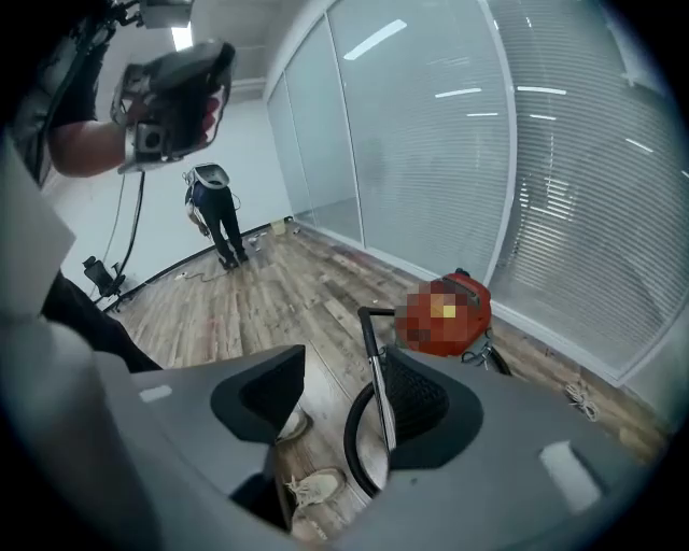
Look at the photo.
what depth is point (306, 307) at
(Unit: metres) ~1.10 m
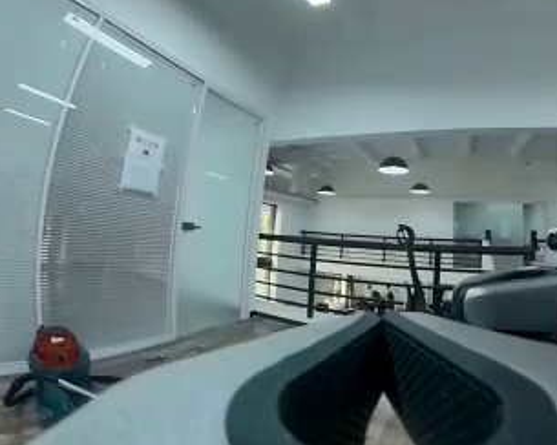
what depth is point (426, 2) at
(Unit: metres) ~2.12 m
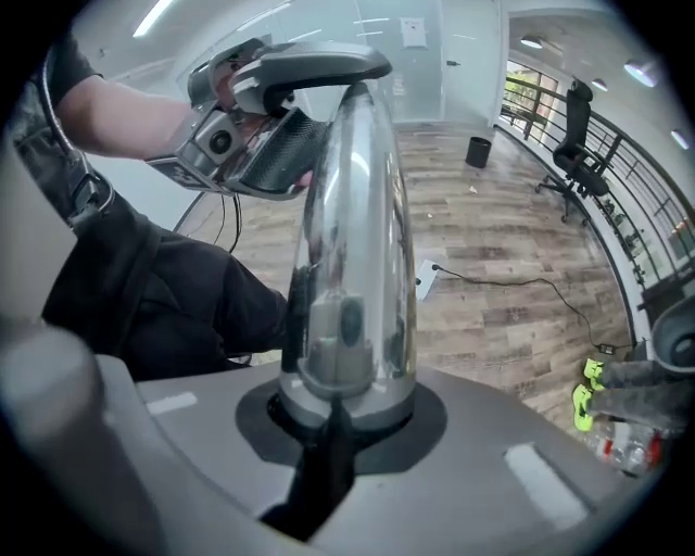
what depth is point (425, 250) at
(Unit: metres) ~0.92 m
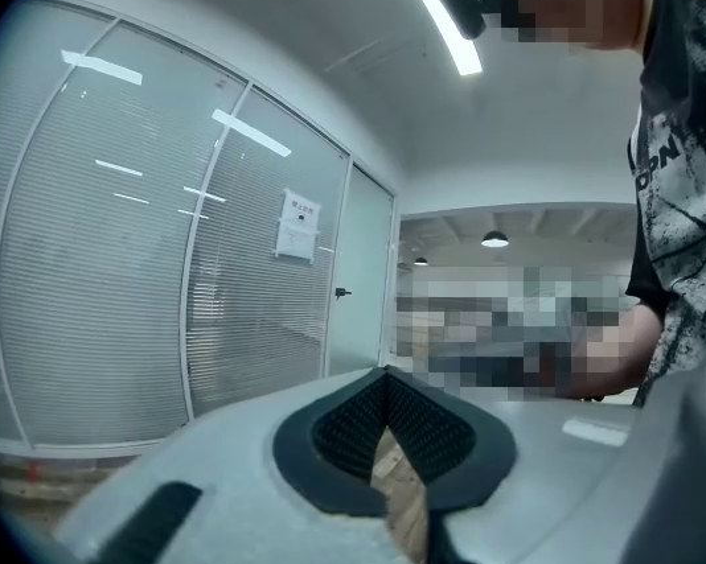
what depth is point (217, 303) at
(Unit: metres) ~1.09 m
